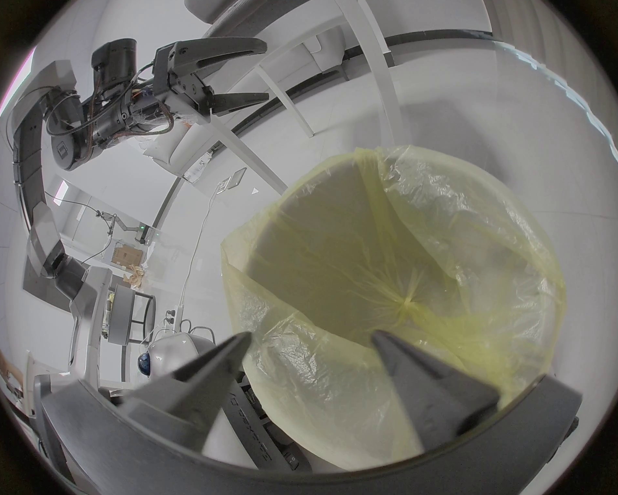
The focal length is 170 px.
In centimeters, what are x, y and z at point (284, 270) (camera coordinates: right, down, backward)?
(-2.7, 2.5, -18.2)

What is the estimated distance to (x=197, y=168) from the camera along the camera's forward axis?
6.397ft

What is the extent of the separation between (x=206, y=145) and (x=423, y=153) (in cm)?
190.4

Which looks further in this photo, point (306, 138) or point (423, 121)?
point (306, 138)

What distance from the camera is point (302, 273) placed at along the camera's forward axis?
7.68 inches

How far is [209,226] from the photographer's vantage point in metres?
0.869

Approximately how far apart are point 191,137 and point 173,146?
34.7 cm

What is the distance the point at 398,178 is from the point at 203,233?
1026mm

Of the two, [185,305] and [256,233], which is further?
[185,305]

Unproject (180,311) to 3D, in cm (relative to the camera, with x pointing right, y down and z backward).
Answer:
(-66.4, 33.2, -70.9)

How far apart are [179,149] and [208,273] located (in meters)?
1.657

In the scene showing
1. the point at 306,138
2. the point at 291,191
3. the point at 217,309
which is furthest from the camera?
the point at 306,138

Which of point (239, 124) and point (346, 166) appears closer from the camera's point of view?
point (346, 166)

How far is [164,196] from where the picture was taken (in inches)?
98.32

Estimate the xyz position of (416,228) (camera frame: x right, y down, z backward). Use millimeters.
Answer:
(89, -16, -124)

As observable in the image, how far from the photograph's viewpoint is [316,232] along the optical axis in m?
0.186

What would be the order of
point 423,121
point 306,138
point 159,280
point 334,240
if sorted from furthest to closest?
point 159,280, point 306,138, point 423,121, point 334,240

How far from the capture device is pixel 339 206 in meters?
0.168

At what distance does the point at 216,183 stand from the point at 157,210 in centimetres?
251.4

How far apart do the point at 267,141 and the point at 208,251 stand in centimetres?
71.4

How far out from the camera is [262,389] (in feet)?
0.310

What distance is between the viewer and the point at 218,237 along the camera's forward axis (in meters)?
0.747

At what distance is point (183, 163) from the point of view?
158.1 cm
